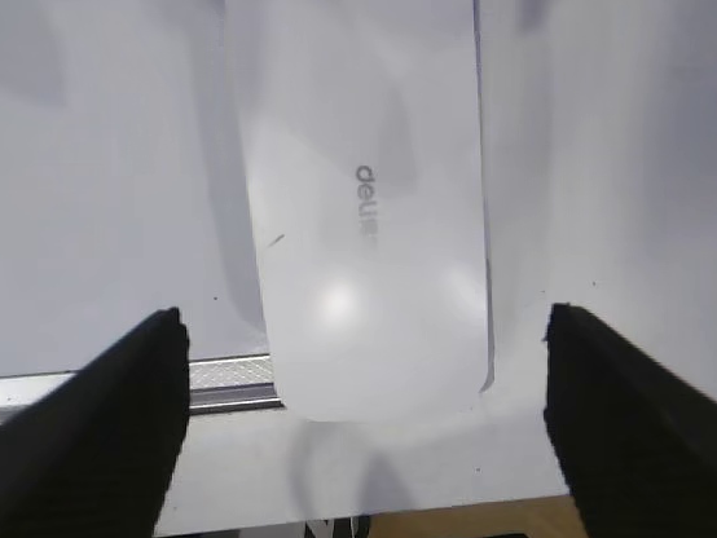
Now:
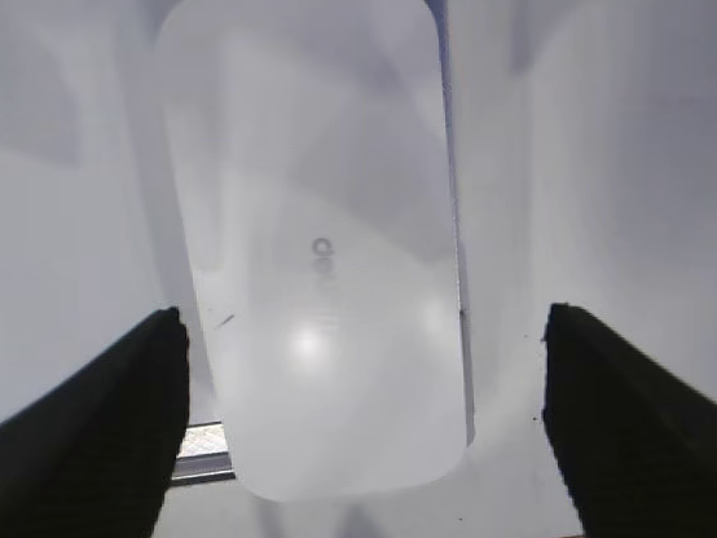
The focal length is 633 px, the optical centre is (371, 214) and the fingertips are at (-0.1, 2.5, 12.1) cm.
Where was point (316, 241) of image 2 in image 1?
[360, 168]
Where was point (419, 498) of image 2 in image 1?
[439, 444]
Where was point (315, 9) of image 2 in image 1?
out of view
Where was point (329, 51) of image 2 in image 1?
[376, 3]
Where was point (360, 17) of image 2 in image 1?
out of view
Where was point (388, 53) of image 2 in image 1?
[428, 5]
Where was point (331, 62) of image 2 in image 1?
[378, 14]
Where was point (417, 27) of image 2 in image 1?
out of view
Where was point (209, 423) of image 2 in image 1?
[256, 355]
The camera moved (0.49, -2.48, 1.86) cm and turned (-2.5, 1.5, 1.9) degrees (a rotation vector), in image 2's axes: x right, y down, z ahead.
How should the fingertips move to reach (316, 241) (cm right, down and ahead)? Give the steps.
Same point in image 1: (360, 168)
Lens distortion: small
Corrected for the turn = (360, 168) rotated by (2.5, -1.5, -1.9) degrees = (341, 141)
Parallax in y = 141 - 241 = -100 px
Pixels from centre = 141 - 214 = -73 px
Depth = (focal length × move down - pixels from centre × move ahead) / parallax = (633 × (-2.48) - (-73) × 1.86) / (-100) = (-1569.84 - (-135.78)) / (-100) = -1434.06 / (-100) = 14.3 cm
Right of the camera = (x - centre x) × depth / focal length = (316 - 371) × 14.3 / 633 = -1.2 cm
Down from the camera = (y - centre y) × depth / focal length = (241 - 214) × 14.3 / 633 = 0.6 cm
From the fingertips = (right, down, depth) - fingertips = (-1.2, 0.6, 14.3) - (-0.1, 2.5, 12.1) = (-1.1, -1.9, 2.2) cm
Between the fingers? no
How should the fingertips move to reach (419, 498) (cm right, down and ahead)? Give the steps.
Same point in image 1: (439, 444)
Lens distortion: small
Corrected for the turn = (439, 444) rotated by (2.5, -1.5, -1.9) degrees = (428, 411)
Parallax in y = 411 - 498 = -87 px
Pixels from centre = 411 - 214 = 197 px
Depth = (focal length × move down - pixels from centre × move ahead) / parallax = (633 × (-2.48) - 197 × 1.86) / (-87) = (-1569.84 - 366.42) / (-87) = -1936.26 / (-87) = 22.3 cm
Right of the camera = (x - centre x) × depth / focal length = (419 - 371) × 22.3 / 633 = 1.7 cm
Down from the camera = (y - centre y) × depth / focal length = (498 - 214) × 22.3 / 633 = 10.0 cm
From the fingertips = (right, down, depth) - fingertips = (1.7, 10.0, 22.3) - (-0.1, 2.5, 12.1) = (1.8, 7.5, 10.2) cm
Between the fingers? no
